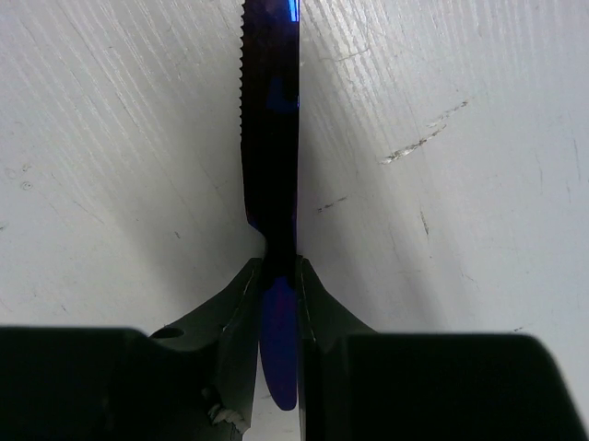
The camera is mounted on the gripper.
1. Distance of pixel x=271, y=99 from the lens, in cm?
11.9cm from the camera.
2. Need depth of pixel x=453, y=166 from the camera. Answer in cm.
That's 13.3cm.
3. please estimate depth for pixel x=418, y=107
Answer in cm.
Looks like 12.4cm.
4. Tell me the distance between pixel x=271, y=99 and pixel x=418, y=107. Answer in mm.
They're about 51mm apart.
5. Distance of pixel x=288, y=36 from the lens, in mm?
It's roughly 112mm from the lens.
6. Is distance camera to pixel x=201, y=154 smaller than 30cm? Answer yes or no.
yes
